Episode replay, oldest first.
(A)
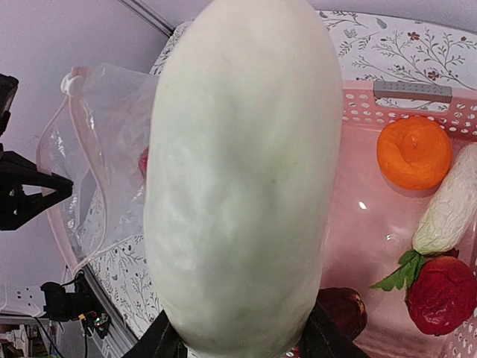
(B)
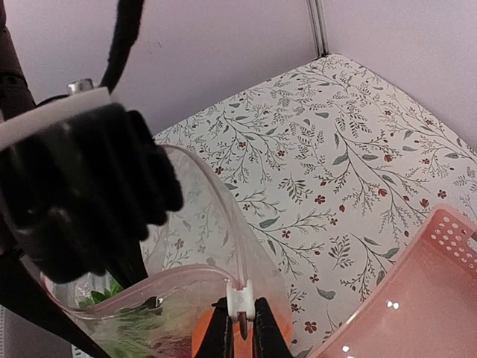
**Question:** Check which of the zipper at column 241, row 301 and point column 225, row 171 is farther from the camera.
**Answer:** Point column 225, row 171

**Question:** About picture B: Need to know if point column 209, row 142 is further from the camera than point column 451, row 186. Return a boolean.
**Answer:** True

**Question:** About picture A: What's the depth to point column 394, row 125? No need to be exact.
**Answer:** 22 cm

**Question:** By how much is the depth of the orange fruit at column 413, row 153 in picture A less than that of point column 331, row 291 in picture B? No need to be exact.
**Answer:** 10 cm

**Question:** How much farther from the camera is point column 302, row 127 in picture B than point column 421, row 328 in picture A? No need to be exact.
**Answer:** 35 cm

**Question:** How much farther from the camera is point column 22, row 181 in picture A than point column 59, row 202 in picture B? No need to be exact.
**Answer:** 14 cm

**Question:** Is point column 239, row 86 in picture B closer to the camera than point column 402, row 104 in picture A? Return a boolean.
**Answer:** False

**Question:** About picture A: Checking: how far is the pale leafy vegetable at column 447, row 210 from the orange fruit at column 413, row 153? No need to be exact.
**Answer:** 6 cm

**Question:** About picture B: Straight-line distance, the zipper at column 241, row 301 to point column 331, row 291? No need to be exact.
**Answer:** 28 cm

